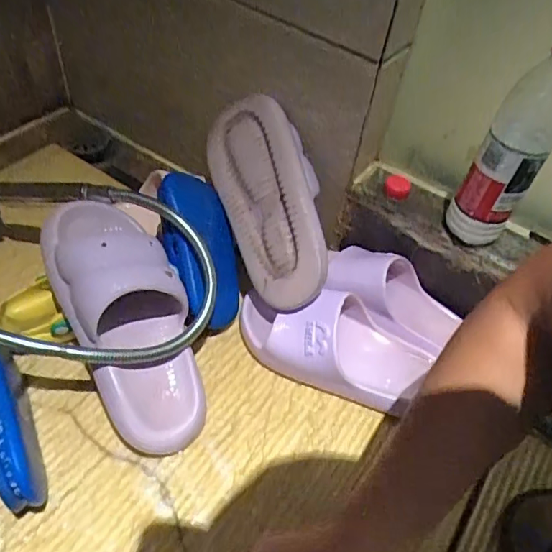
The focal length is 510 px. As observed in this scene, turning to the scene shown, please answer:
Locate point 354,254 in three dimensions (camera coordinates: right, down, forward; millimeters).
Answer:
(97, -27, 629)

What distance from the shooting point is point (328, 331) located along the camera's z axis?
512mm

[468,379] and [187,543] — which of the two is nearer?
[468,379]

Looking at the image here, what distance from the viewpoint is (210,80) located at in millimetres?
677

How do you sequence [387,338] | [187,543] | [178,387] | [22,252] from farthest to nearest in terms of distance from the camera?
1. [22,252]
2. [387,338]
3. [178,387]
4. [187,543]

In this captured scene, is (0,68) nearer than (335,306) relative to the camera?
No

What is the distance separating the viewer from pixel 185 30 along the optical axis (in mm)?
580

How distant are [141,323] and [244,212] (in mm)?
165

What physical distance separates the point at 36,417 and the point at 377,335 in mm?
358

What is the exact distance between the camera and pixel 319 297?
0.537m

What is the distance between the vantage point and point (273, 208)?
21.58 inches

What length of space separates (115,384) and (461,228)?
0.391 meters

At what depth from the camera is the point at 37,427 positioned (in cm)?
48.9

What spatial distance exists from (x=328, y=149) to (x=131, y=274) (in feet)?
0.981

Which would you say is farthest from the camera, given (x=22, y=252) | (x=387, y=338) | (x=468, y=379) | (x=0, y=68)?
(x=0, y=68)

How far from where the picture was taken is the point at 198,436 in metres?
0.490

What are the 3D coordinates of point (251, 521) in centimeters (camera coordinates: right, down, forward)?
(-2.1, 21.8, 45.1)

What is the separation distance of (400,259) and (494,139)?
0.569 feet

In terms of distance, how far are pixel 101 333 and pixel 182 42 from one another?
0.369 meters

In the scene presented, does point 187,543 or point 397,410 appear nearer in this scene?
point 187,543

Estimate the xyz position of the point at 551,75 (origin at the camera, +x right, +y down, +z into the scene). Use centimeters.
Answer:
(23.8, -17.3, 43.9)

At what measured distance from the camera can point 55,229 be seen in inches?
19.50

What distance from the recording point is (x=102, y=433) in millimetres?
492
